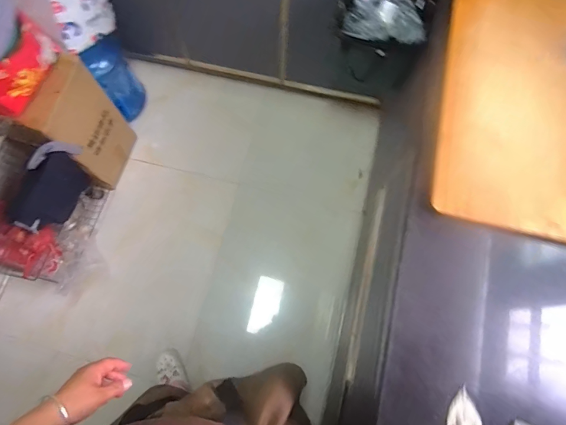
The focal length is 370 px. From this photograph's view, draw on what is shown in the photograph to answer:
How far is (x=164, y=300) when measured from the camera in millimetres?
1347

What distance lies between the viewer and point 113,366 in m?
0.560

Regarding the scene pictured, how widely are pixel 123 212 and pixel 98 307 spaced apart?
0.350 meters

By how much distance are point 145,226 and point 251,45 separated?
819 mm

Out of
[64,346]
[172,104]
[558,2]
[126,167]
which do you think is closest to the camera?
[558,2]

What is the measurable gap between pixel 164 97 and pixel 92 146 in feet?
1.502

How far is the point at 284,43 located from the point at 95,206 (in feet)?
3.017

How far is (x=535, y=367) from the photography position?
1524 mm

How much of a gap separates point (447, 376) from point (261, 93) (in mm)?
1276

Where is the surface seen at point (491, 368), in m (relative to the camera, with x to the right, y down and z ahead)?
(0.837, 0.626, 1.635)

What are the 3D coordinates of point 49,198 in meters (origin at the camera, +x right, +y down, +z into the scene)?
(-0.711, -0.045, 1.075)

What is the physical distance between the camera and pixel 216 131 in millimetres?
1663

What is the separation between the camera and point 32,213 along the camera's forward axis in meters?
1.029

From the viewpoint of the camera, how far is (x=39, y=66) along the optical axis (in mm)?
950

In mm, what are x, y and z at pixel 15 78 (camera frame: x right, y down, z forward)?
(-688, -346, 881)

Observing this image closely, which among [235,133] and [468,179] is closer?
[468,179]

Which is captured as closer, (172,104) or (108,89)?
(108,89)

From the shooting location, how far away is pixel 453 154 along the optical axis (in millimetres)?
718

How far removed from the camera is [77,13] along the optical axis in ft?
3.306

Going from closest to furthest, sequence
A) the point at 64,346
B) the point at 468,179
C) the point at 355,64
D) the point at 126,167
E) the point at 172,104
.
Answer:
the point at 468,179
the point at 355,64
the point at 64,346
the point at 126,167
the point at 172,104

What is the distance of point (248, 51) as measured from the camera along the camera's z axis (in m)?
1.449

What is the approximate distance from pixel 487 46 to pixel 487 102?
130 millimetres

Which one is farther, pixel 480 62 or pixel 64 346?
pixel 64 346
